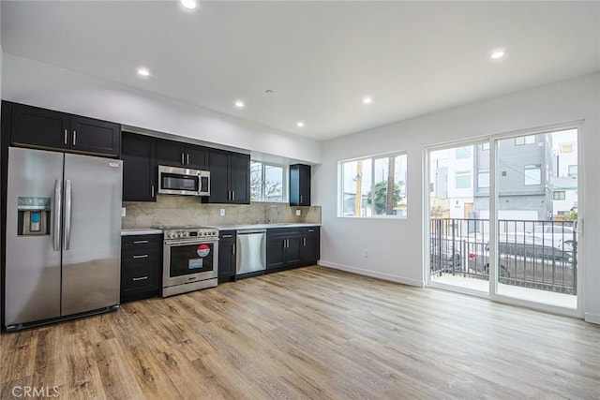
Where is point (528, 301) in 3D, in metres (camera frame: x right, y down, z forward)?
(2.83, 1.26, 3.47)

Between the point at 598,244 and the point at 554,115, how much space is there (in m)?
1.52

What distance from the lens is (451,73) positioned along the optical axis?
10.1 ft

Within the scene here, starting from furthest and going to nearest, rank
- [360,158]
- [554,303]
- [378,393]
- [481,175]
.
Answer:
[360,158] > [481,175] > [554,303] > [378,393]

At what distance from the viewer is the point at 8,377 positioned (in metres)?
1.96

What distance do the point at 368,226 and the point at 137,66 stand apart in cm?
421

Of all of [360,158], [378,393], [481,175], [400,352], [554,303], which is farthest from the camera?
[360,158]

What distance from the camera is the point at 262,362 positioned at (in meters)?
2.22

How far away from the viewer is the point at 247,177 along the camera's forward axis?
5.20 meters

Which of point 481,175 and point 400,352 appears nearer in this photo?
point 400,352

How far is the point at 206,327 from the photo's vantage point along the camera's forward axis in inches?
112

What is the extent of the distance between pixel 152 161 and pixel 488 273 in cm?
504

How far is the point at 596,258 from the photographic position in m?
3.02

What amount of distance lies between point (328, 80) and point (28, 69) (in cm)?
319

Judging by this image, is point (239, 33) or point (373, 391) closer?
point (373, 391)

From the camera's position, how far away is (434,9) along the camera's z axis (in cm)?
212

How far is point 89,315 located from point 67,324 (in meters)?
0.23

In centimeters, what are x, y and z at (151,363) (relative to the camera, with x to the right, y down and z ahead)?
(-115, 127, 217)

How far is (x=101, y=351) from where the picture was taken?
92.2 inches

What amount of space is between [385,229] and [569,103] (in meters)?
2.85

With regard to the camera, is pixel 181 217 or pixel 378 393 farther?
pixel 181 217

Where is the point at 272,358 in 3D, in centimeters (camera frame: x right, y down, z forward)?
(-23, 129, 228)

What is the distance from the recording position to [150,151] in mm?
3982
